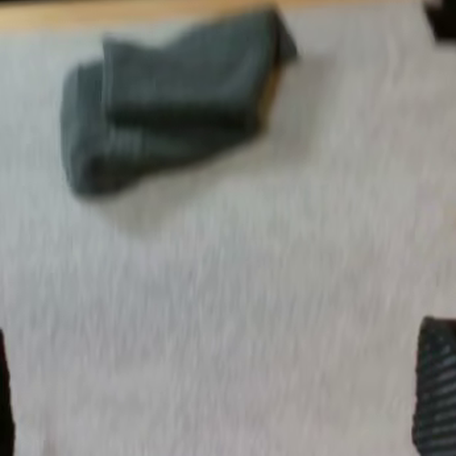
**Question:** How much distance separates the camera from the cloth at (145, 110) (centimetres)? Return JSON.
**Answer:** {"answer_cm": 54.1}

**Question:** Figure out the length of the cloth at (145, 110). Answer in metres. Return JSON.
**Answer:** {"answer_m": 0.146}

